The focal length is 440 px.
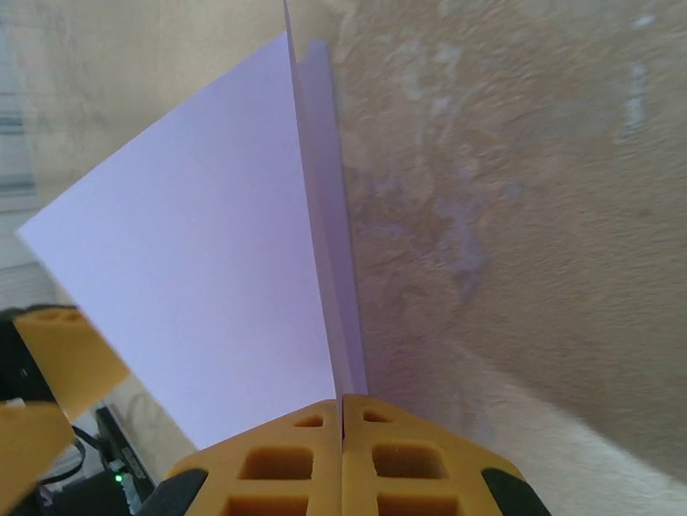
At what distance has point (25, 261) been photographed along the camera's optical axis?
55.7cm

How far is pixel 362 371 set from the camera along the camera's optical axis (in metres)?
0.137

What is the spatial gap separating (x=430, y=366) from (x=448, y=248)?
0.109ft

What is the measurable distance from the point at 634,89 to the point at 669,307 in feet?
0.121

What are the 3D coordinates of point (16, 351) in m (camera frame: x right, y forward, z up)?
(-0.158, 0.211, -0.045)

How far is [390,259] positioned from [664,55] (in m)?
0.071

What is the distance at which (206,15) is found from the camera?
0.159 metres

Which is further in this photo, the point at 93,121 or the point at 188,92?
the point at 93,121

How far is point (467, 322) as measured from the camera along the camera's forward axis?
105mm

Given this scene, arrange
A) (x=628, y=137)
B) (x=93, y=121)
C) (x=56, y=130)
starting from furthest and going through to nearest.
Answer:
(x=56, y=130) > (x=93, y=121) > (x=628, y=137)

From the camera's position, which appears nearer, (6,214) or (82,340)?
(82,340)

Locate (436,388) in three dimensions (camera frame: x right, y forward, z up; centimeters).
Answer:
(2.5, 11.7, -3.5)

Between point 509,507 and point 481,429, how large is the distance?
57 millimetres

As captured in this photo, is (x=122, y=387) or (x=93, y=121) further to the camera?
(x=122, y=387)

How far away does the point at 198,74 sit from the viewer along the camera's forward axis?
17.3 centimetres

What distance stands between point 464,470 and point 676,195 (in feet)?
0.179

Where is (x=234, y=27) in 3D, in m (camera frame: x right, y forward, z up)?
(-0.037, 0.148, 0.078)

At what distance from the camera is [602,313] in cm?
8.2

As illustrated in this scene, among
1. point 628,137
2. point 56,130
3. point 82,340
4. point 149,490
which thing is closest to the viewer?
point 628,137

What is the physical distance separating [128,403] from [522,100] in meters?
0.419

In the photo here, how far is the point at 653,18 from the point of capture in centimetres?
6.7

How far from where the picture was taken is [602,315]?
0.083 metres

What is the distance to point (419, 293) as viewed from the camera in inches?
4.50
